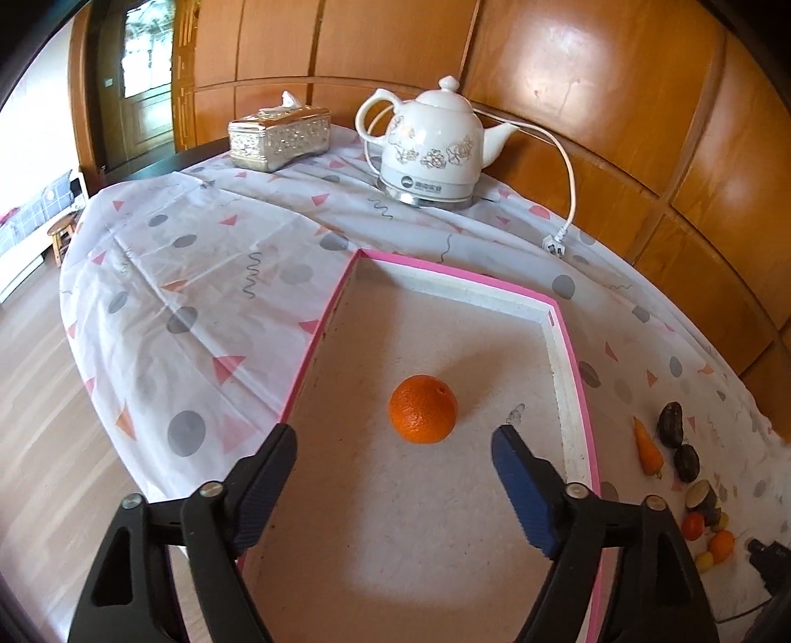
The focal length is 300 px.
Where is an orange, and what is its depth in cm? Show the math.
Position in the image: (423, 408)
Opposite edges: (388, 409), (458, 409)
Size in pixels = 458 − 388 = 70 px
Real size ≈ 3.9 cm
Distance = focal length × real size / size in pixels = 300 × 3.9 / 70 = 16.7 cm
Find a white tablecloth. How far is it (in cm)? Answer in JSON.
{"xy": [198, 292], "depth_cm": 23.1}
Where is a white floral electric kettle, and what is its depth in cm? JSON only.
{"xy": [430, 149], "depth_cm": 33.3}
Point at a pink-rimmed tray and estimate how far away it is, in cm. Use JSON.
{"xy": [576, 366], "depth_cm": 20.1}
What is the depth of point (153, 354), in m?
0.18
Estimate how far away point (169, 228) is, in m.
0.29
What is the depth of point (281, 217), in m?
0.32
